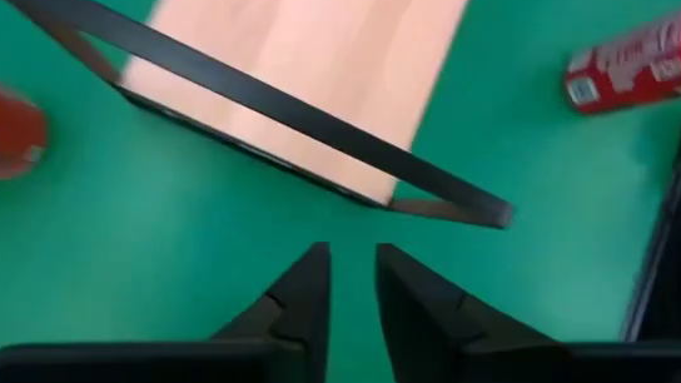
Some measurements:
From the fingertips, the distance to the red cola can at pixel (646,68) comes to 32.5 cm.
